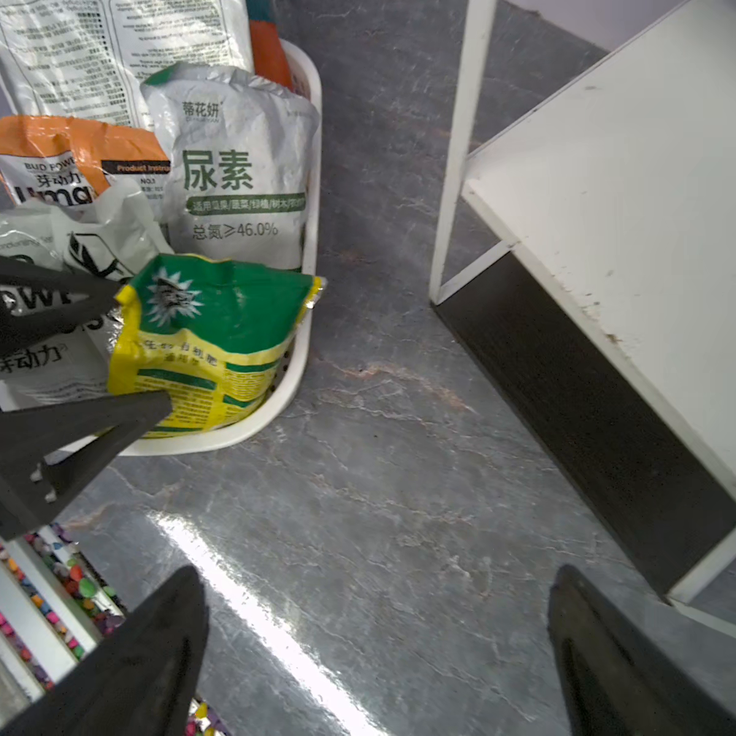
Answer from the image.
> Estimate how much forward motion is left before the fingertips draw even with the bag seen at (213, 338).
roughly 148 mm
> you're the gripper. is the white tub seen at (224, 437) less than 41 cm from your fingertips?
yes
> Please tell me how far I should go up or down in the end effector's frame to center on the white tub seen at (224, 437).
83 mm down
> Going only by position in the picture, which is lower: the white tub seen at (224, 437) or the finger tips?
the finger tips
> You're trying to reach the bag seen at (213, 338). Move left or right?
left
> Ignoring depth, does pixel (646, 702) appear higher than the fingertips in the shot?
no
